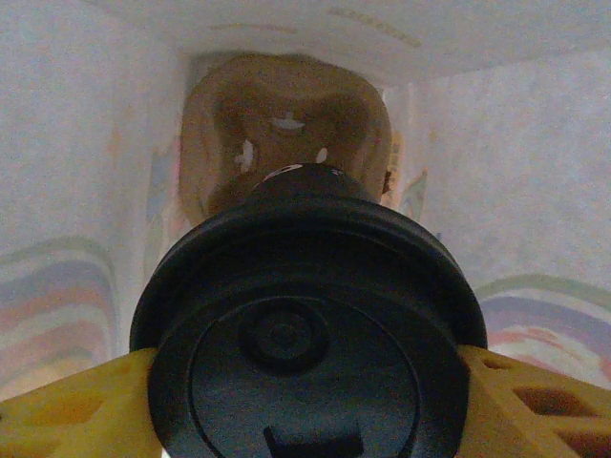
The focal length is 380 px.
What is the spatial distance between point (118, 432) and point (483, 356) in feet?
0.248

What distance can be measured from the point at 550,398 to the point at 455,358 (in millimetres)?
18

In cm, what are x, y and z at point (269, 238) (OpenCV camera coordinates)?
(-0.7, 0.2, 7.9)

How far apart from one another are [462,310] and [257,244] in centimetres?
4.8

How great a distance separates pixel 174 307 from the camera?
0.080 m

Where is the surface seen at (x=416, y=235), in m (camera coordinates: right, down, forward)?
(0.024, 0.001, 0.079)

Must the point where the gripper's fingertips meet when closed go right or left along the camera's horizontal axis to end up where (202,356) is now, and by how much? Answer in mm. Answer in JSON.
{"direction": "left", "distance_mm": 21}

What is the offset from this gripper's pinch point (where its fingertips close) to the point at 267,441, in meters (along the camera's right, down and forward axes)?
(-0.009, 0.012, -0.010)

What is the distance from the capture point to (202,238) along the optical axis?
0.255ft

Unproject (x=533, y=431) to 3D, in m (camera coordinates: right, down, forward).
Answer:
(0.036, 0.031, 0.058)

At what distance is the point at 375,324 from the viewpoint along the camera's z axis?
72 millimetres

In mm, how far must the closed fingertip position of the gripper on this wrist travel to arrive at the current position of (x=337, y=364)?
20

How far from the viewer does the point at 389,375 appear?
76 millimetres

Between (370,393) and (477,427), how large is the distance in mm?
22

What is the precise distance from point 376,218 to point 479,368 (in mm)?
38

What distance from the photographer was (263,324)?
7.4 centimetres

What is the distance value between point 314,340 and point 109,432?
0.129 feet

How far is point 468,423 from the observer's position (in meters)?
0.079

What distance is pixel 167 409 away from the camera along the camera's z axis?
78 mm

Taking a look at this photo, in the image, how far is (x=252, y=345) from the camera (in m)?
0.076

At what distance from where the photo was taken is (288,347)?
0.249 feet
